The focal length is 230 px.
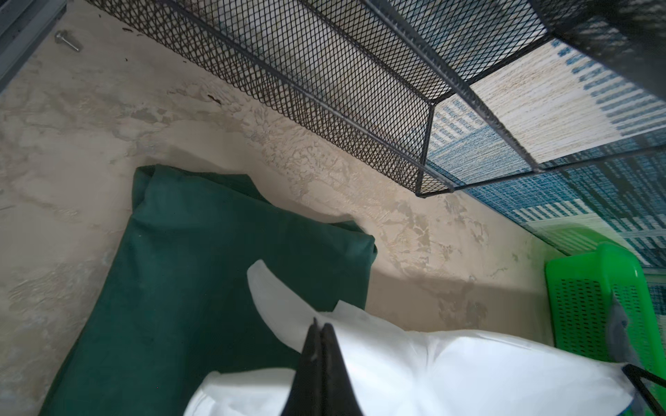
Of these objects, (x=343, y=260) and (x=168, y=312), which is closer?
(x=168, y=312)

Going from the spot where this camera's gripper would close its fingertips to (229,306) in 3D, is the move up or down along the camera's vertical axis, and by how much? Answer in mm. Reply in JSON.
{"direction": "down", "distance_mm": 34}

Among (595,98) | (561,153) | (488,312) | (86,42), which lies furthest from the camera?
(488,312)

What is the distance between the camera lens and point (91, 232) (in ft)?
0.609

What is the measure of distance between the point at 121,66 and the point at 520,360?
492 millimetres

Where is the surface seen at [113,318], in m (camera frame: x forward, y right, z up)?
(0.165, -0.147, -0.078)

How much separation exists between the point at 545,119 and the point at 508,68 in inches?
3.95

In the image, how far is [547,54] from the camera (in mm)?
238

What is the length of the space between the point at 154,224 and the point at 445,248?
0.396 metres

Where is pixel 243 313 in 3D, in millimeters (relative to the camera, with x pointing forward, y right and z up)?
(206, -69, -93)

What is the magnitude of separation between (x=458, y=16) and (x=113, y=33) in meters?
0.326

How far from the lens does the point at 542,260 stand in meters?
0.534

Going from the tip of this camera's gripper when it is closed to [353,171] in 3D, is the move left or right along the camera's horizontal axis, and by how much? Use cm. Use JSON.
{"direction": "right", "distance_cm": 4.6}

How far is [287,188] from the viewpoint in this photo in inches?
10.77

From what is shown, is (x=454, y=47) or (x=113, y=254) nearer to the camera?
(x=113, y=254)

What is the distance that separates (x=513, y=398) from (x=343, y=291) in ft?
0.711

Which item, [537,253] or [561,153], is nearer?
[561,153]

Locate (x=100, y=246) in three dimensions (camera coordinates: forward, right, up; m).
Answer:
(0.186, -0.176, -0.034)

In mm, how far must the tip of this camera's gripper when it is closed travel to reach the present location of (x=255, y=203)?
156

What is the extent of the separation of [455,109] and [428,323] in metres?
0.286

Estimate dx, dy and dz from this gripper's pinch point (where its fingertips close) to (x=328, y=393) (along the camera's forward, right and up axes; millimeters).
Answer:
(-32, 3, 3)

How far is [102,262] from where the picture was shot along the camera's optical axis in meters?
0.185

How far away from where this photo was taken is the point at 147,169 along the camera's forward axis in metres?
0.201

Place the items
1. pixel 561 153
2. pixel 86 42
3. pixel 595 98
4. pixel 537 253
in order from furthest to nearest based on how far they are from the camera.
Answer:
pixel 537 253 → pixel 561 153 → pixel 595 98 → pixel 86 42

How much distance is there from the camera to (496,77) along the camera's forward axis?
272 mm

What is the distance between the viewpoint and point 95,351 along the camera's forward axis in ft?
0.516

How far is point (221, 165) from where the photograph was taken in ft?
0.801
